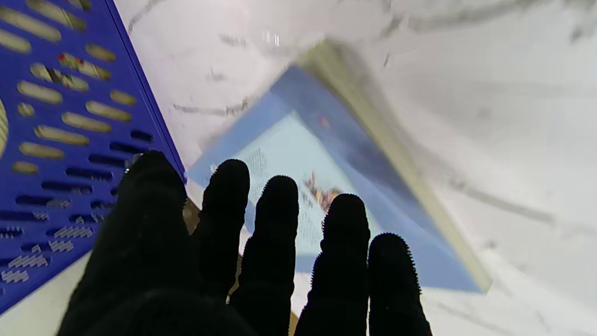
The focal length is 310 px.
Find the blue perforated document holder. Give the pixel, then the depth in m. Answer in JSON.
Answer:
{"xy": [47, 141], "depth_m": 0.260}

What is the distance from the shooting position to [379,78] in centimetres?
14.5

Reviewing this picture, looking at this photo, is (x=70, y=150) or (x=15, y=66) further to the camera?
(x=70, y=150)

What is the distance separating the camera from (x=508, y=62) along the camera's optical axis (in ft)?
0.366

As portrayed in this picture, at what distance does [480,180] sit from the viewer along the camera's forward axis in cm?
14.2

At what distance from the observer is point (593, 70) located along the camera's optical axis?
0.328 feet

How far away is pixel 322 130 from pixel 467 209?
0.082 meters

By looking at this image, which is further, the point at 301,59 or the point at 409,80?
the point at 301,59

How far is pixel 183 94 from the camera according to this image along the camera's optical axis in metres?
0.276

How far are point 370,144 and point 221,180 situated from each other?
0.085m

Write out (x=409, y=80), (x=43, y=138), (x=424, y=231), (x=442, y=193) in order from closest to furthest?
(x=409, y=80)
(x=442, y=193)
(x=424, y=231)
(x=43, y=138)

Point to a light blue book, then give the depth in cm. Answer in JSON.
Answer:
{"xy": [363, 170], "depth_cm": 18.4}

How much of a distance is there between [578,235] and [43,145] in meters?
0.364

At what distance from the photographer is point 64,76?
0.255 m

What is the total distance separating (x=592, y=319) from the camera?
5.73 inches

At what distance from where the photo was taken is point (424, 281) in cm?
20.4

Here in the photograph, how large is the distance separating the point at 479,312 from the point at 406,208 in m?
0.073

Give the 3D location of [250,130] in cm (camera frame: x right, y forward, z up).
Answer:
(-3.7, 23.5, 2.9)

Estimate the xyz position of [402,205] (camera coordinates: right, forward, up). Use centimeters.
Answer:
(5.6, 17.9, -2.0)
